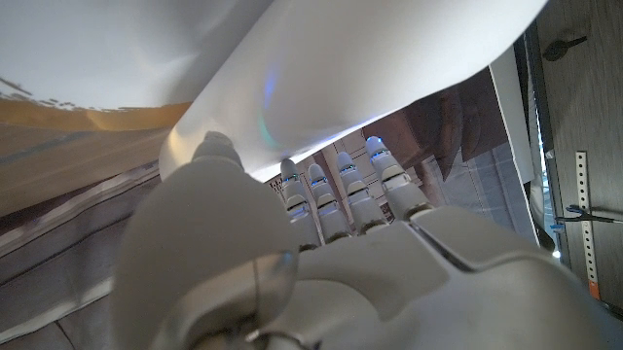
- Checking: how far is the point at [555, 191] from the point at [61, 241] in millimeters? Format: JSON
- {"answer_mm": 2259}
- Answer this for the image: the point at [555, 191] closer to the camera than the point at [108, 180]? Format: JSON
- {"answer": false}
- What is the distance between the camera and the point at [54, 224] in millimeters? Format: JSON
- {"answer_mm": 469}
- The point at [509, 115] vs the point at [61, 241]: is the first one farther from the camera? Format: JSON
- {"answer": true}
